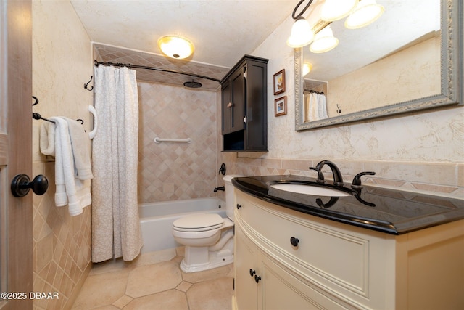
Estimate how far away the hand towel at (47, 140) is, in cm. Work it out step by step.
Edge pixels: (47, 121), (47, 155)
Real size ≈ 18.3 cm
Size in pixels = 155 - 121 = 34 px
Focal length ≈ 180 px
Distance from the camera = focal length * real size / size in pixels = 180 * 18.3 / 34 = 96.9 cm
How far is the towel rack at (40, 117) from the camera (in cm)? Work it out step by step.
Edge pixels: (31, 97), (84, 122)
Real size ≈ 27.3 cm
Size in pixels = sqrt((84 - 31)^2 + (122 - 97)^2) = 59 px
Distance from the camera = focal length * real size / size in pixels = 180 * 27.3 / 59 = 83.3 cm
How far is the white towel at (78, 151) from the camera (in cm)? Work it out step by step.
Edge pixels: (74, 119), (87, 179)
Real size ≈ 37.0 cm
Size in pixels = sqrt((87 - 74)^2 + (179 - 119)^2) = 61 px
Distance from the camera = focal length * real size / size in pixels = 180 * 37.0 / 61 = 109.2 cm
